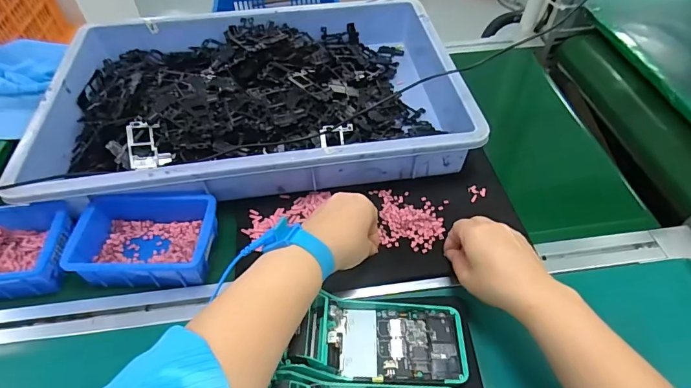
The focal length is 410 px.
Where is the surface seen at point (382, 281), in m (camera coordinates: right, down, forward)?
(0.041, 0.098, 0.457)

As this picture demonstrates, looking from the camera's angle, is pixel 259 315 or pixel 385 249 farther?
pixel 385 249

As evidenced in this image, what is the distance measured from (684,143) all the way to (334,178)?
1.602 feet

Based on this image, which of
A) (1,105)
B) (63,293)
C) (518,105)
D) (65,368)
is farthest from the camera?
(518,105)

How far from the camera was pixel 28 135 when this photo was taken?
48.9 centimetres

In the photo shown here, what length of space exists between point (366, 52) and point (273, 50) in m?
0.157

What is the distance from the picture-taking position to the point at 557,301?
1.120ft

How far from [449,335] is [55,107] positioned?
55.4 centimetres

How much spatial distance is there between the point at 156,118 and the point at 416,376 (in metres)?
0.419

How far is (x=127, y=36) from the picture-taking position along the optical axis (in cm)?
69.2

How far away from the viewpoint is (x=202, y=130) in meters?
0.513

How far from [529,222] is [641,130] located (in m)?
0.387

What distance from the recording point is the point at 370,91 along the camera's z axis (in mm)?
622

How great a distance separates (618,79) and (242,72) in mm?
599

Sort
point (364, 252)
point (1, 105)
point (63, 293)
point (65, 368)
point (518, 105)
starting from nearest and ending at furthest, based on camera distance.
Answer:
point (364, 252) < point (63, 293) < point (1, 105) < point (65, 368) < point (518, 105)

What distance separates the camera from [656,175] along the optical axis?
0.590 metres

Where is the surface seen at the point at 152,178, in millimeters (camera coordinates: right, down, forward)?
(-211, -17, 449)

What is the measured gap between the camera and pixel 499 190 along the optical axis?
0.525 m

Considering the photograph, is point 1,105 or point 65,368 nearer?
point 1,105

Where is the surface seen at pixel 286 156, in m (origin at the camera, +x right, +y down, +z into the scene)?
(-0.067, -0.042, 0.465)

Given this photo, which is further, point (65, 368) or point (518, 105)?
point (518, 105)

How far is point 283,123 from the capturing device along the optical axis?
0.515m

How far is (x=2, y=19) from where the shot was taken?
3.356ft
